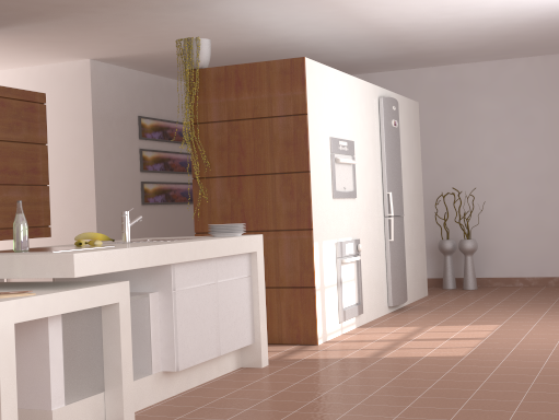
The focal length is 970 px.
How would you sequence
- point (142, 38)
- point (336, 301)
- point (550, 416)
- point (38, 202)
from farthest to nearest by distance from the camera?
point (142, 38) → point (38, 202) → point (336, 301) → point (550, 416)

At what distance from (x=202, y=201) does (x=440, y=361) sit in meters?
2.11

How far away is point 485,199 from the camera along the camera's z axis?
1103 cm

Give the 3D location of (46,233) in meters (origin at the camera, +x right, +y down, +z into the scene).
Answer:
(-1.92, 0.20, 7.86)

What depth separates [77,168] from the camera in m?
9.39

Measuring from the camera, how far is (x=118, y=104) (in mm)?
9827

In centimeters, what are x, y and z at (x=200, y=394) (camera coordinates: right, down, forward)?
(-41, 96, 506)

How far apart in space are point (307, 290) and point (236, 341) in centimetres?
127

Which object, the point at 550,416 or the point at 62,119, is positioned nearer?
the point at 550,416

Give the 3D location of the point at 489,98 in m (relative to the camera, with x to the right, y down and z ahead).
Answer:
(2.31, -1.23, 11.00)

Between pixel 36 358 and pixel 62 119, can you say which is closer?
pixel 36 358

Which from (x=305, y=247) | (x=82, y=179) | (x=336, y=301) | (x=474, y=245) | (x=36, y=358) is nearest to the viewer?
(x=36, y=358)

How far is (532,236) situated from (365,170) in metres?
3.44

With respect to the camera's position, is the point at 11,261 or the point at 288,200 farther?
the point at 288,200

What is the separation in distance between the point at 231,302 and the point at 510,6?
385cm

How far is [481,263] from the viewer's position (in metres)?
11.1

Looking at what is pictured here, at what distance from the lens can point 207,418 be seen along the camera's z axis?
4465mm

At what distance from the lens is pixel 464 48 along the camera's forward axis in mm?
10003

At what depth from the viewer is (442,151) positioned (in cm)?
1118

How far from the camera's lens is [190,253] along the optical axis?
4990mm

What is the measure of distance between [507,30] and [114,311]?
19.2 ft

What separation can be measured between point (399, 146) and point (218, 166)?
261cm

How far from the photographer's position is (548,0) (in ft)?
25.6
